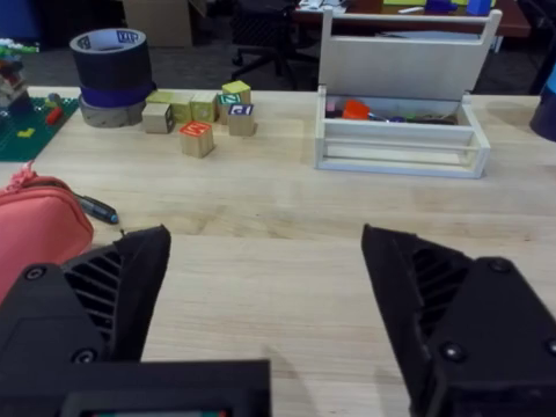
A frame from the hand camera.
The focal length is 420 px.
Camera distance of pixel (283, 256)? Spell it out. thirty-eight centimetres
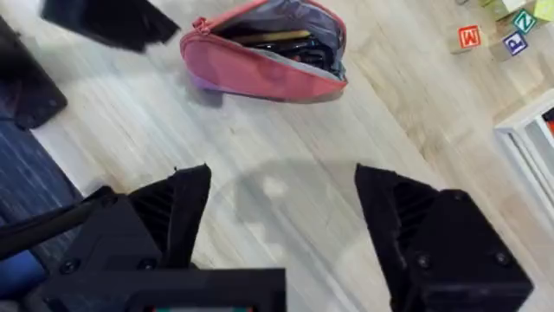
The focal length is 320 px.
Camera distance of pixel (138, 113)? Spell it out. forty-eight centimetres
